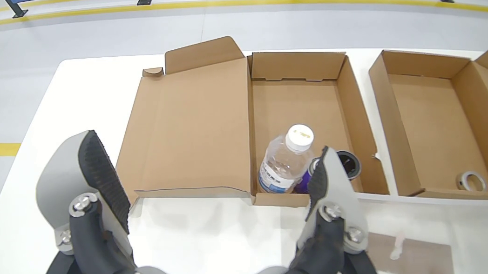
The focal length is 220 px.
Input: If I'm setting the white cap at pixel column 300, row 135 down, will it need less room than the bottle at pixel column 288, row 157?
a: yes
b: no
Output: a
Input: If a gripper is opened to exactly fit the bottle at pixel column 288, row 157 and then used on the white cap at pixel column 300, row 135, would the opening be too narrow or too wide?
a: too wide
b: too narrow
Output: a
